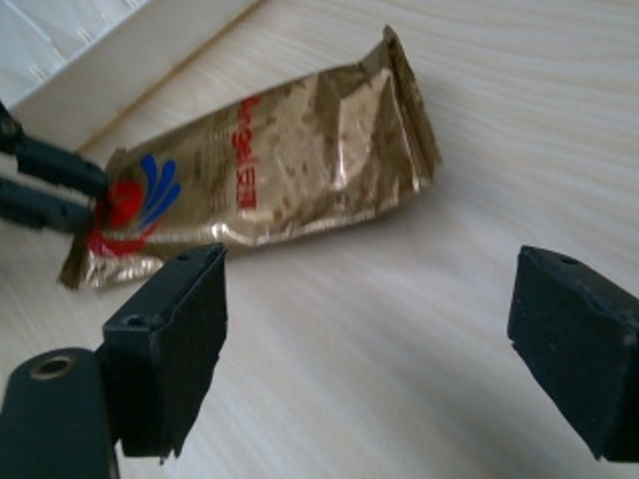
I'd like the distance from the camera to the packet near 303,169. Measure in cm. Tell me briefly.
It's about 18.7 cm away.

Q: distance between the spot at 191,203 and the packet near 303,169 (cm)? Tell me briefly.
About 5.8 cm apart.

What margin of depth does the spot at 147,95 have over the spot at 145,223 (cm)? Tell me briefly.
Looks like 10.5 cm.

Of the spot at 497,229 and the spot at 405,421, which lies nearer to the camera? Tell me briefly.
Looks like the spot at 405,421.

